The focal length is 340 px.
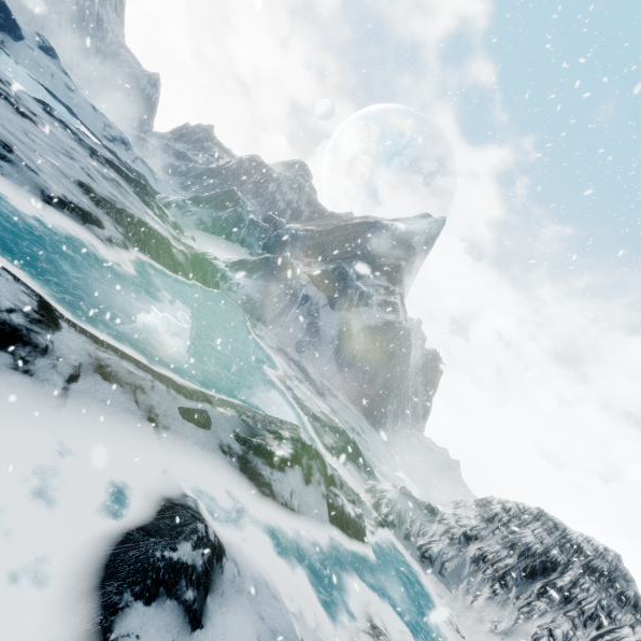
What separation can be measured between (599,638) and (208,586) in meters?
14.0

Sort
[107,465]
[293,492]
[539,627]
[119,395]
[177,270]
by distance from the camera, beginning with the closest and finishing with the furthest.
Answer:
[107,465], [119,395], [293,492], [539,627], [177,270]

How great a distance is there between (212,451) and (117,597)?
3.54 metres

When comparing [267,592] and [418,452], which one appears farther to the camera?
[418,452]

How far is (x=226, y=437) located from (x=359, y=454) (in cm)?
1002

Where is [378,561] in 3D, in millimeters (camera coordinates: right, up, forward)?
(1621, -6782, 9659)

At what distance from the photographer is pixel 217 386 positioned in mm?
10522

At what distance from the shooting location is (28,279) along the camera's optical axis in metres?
6.74

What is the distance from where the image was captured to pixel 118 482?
4692 mm

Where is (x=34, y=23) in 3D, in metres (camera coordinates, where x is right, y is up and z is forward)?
(-57.38, 59.85, 69.52)

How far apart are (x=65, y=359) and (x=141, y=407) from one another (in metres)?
1.38

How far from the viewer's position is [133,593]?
129 inches

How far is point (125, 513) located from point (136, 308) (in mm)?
7339

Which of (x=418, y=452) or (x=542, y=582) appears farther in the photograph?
(x=418, y=452)

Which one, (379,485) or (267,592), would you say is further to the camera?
(379,485)

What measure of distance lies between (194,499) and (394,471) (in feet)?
66.6

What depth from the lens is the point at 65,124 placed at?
75.4 feet

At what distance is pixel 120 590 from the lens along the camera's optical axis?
3235 millimetres

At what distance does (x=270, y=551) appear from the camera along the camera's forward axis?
5994mm

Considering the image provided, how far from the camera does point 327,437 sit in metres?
14.8

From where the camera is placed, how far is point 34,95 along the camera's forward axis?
1224 inches

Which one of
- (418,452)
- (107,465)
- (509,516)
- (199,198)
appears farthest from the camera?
(418,452)

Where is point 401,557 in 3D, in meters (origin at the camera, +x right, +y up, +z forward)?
(2.69, -7.82, 11.34)
